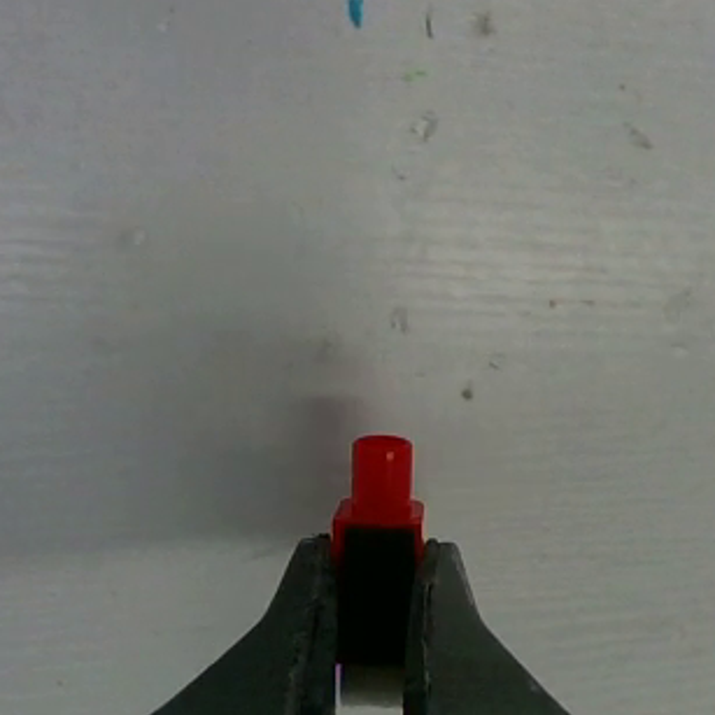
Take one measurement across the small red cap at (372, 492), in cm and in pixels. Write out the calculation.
Actual size ≈ 1.3 cm
Opposite edges: (363, 436), (378, 528)
Apparent size = √((378 - 363)² + (528 - 436)²) = 93 px
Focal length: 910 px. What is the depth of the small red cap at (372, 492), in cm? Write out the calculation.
Distance = focal length × actual size / apparent size = 910 × 1.3 / 93 = 12.7 cm
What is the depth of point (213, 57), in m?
0.12
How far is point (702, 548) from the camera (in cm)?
18.4
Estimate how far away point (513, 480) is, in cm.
16.6
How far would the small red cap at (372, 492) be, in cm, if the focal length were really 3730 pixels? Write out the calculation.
Distance = focal length × actual size / apparent size = 3730 × 1.3 / 93 = 52.1 cm
